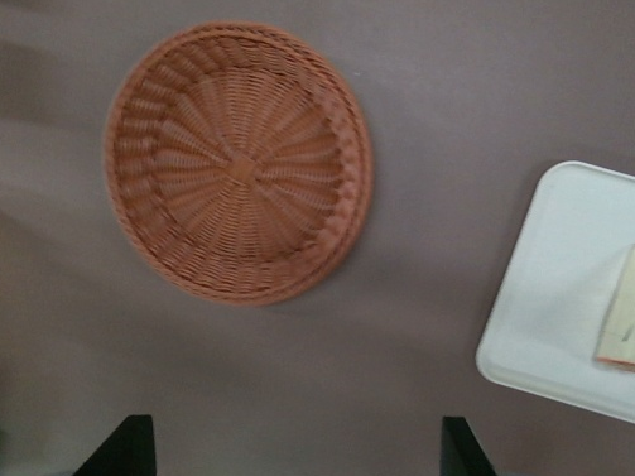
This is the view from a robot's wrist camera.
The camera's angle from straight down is 14°.
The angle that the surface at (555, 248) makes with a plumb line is 90°.
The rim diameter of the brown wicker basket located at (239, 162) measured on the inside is 274 mm.
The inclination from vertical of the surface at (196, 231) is 87°.
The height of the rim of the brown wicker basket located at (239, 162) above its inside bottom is 46 mm.
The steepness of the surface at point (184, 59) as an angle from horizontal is 60°.
